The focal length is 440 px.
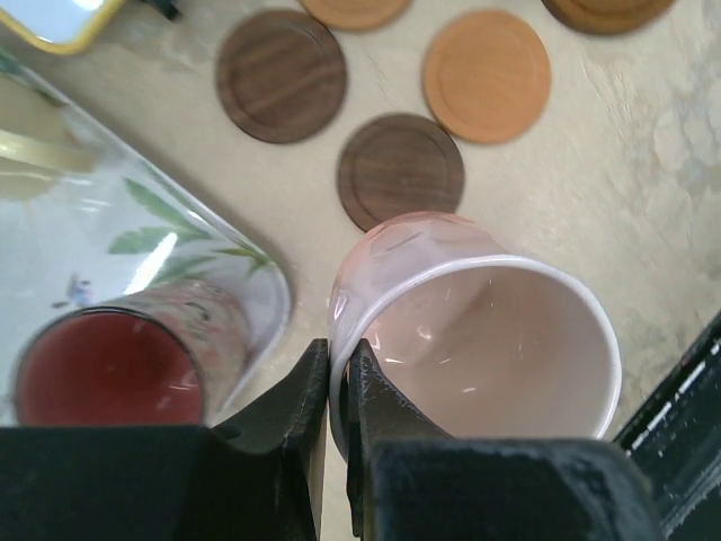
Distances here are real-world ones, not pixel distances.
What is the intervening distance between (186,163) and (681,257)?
371mm

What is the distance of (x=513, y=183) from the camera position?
1.041 feet

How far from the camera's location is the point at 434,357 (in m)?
0.207

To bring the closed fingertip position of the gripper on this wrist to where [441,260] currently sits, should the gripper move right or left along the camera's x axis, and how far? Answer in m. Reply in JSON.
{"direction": "right", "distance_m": 0.030}

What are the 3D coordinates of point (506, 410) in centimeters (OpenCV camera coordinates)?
(5.7, 5.5, 17.6)

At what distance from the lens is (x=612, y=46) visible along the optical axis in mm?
309

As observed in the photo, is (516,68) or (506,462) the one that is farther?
(516,68)

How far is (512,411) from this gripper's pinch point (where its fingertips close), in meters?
0.077

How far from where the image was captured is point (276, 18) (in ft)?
0.970

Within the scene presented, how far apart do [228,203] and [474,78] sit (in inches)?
7.65

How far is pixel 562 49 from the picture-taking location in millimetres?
309

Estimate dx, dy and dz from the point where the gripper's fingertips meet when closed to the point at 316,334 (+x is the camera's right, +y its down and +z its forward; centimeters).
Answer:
(-2.9, 1.9, 17.6)

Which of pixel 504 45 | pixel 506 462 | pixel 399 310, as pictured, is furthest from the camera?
pixel 504 45

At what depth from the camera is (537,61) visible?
30.4 cm

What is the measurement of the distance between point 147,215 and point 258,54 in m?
0.136

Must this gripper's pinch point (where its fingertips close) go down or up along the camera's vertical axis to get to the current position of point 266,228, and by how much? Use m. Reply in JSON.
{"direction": "up", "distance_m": 0.058}

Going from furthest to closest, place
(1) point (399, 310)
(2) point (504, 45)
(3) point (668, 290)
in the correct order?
(3) point (668, 290) → (2) point (504, 45) → (1) point (399, 310)

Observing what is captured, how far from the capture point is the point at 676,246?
0.326m

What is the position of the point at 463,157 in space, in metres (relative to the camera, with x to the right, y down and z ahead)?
(0.070, -0.084, 0.314)

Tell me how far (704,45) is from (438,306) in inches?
11.60

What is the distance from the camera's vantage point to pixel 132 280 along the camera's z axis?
0.309 metres

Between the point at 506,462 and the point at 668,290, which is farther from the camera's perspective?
the point at 668,290

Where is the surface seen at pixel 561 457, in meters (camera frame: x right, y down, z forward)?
(0.014, 0.014, 0.032)

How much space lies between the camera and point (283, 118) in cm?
30.3

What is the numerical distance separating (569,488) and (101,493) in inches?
1.29

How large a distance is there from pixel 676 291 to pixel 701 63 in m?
0.166

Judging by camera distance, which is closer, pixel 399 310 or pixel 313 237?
pixel 399 310
